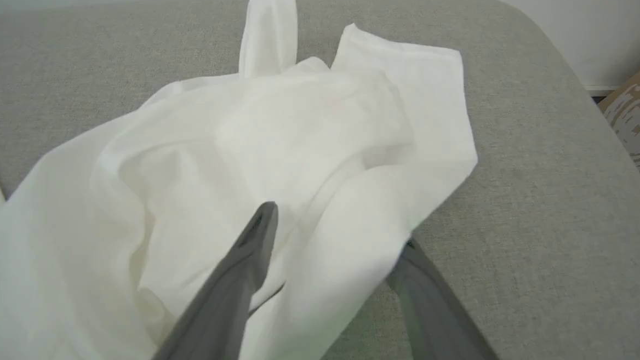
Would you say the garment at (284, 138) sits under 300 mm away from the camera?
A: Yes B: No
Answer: A
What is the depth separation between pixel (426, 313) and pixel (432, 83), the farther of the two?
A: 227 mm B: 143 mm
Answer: B
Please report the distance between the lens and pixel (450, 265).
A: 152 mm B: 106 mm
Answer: A
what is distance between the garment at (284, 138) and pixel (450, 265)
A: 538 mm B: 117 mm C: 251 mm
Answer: B
